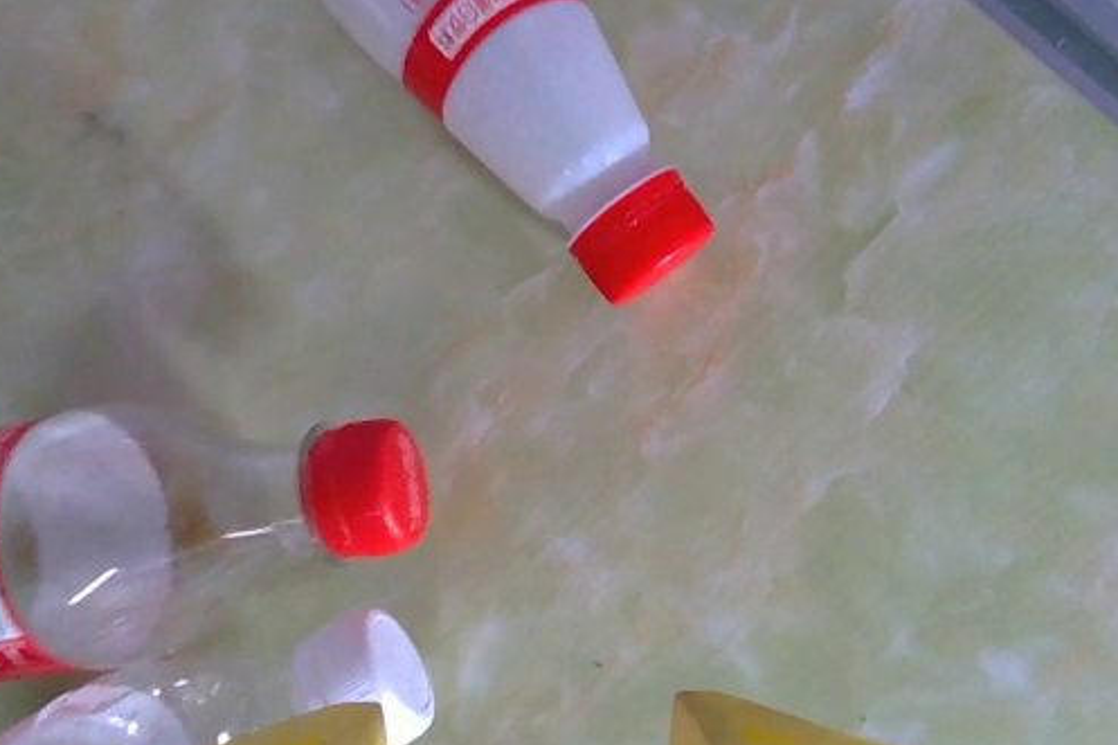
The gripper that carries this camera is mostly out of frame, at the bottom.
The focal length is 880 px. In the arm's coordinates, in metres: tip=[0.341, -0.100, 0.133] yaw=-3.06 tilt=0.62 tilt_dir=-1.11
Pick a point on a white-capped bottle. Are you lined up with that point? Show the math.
White-capped bottle: at (239, 710)
Where the gripper would land if it went straight down: (659, 611)
Gap right in the picture ≈ -0.110 m
Gap up in the picture ≈ -0.026 m
Picture right, in the arm's axes = (cos(yaw), sin(yaw)) = (cos(-3.06), sin(-3.06)) = (-0.997, -0.082)
Picture up, in the arm's axes = (-sin(yaw), cos(yaw)) = (0.082, -0.997)
Move = gap right · picture right + gap up · picture up = -0.110 · (-0.997, -0.082) + (-0.026) · (0.082, -0.997) = (0.108, 0.035) m
Target = tip + move = (0.341, -0.100) + (0.108, 0.035) = (0.449, -0.065) m
Distance to move = √(0.108² + 0.035²) = 0.114 m
Lined up (within 0.02 m)? 0.114 ≥ 0.02, so no
